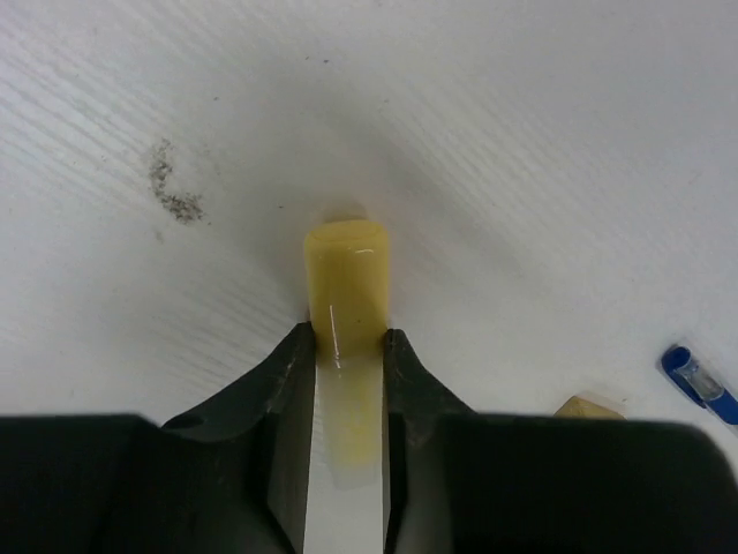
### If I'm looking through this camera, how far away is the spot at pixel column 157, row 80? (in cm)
About 10.6 cm from the camera.

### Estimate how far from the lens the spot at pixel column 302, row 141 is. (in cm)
Approximately 11.9 cm.

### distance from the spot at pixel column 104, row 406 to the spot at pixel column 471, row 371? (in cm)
The distance is about 13.4 cm.

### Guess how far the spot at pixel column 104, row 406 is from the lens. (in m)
0.156 m or so.

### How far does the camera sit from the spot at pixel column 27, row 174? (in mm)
Its depth is about 112 mm.

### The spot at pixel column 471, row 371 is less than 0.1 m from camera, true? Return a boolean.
false

